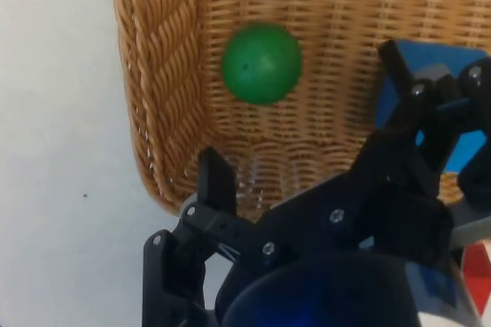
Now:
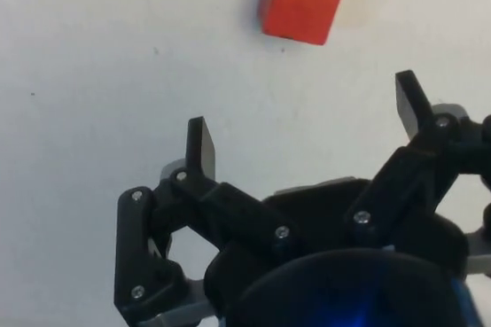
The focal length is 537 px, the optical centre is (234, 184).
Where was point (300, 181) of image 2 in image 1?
out of view
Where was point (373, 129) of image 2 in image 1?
out of view
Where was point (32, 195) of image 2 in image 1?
out of view
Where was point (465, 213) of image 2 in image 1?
out of view
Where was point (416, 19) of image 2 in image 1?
out of view
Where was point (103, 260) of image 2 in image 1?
out of view
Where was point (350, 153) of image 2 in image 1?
out of view
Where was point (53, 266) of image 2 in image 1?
out of view
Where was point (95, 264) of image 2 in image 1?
out of view
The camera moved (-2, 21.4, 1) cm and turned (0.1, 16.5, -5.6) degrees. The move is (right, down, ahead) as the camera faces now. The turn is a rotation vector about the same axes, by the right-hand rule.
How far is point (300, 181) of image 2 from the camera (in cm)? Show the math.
In image 1: out of view, so can't triangulate
Depth: about 53.2 cm
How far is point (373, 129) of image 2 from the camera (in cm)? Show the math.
In image 1: out of view, so can't triangulate
Depth: about 50.2 cm
